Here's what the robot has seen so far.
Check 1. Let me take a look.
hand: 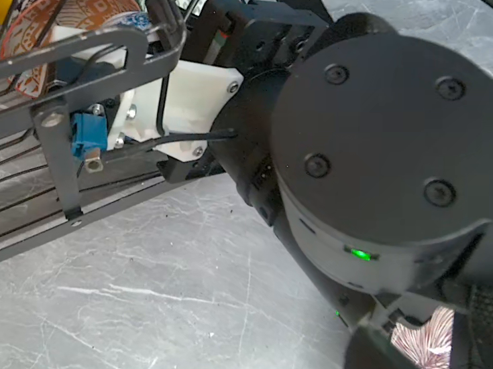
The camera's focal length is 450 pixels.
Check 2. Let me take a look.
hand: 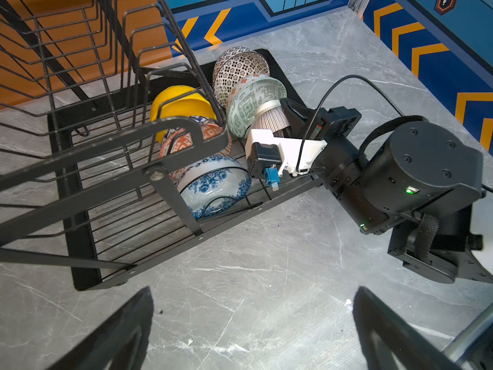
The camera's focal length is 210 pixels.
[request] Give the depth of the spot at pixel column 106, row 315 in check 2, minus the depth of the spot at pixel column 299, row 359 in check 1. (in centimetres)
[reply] -9.0 centimeters
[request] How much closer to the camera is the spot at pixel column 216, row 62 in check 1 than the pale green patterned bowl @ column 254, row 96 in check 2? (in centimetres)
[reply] 11.7 centimeters
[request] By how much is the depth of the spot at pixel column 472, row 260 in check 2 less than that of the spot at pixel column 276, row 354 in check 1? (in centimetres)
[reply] 21.8 centimeters
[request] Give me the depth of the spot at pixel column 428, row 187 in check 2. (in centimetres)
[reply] approx. 15.2 centimeters
